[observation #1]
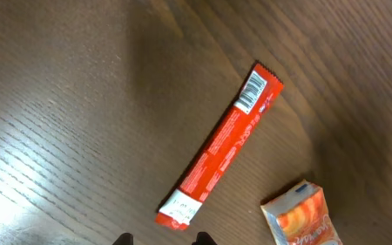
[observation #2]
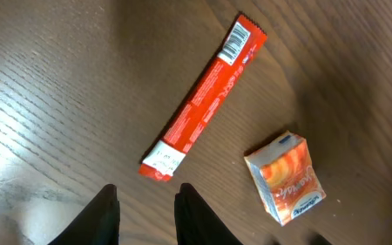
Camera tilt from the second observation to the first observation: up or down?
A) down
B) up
B
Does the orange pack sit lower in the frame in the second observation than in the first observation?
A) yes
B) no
B
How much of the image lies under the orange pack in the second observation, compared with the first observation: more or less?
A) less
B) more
B
